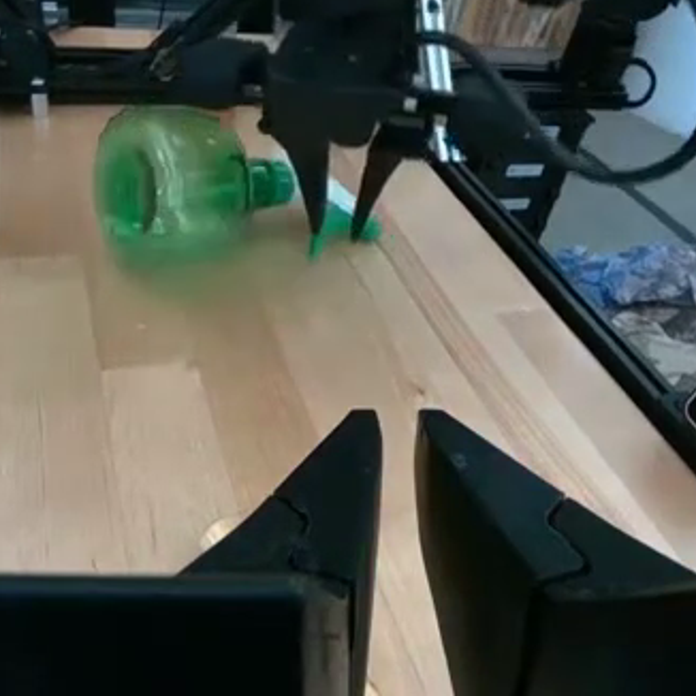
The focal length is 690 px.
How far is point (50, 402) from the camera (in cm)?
32.6
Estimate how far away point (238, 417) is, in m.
0.338
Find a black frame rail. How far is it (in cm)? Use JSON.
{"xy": [573, 304], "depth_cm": 45.4}
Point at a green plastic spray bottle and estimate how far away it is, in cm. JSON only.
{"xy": [174, 180], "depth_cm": 37.3}
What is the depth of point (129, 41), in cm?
65.2
